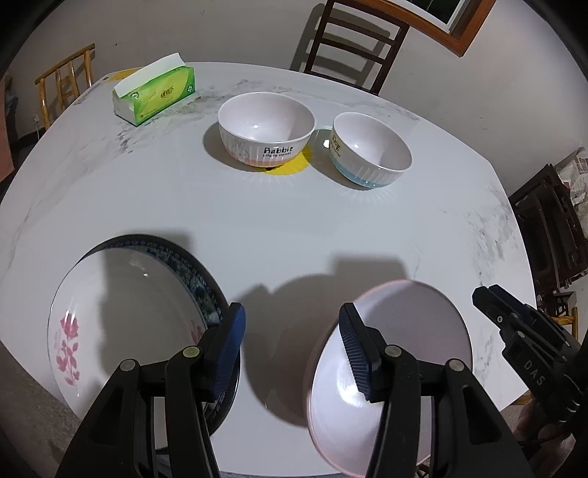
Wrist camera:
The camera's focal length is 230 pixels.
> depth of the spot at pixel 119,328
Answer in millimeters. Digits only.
151
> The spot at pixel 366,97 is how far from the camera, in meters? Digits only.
0.431
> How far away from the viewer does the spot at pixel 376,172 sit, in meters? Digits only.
0.232
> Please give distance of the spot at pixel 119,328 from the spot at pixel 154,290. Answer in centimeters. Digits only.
5.7
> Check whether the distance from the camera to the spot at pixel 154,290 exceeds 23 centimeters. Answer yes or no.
No.
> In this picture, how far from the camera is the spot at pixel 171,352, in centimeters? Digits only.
15.9
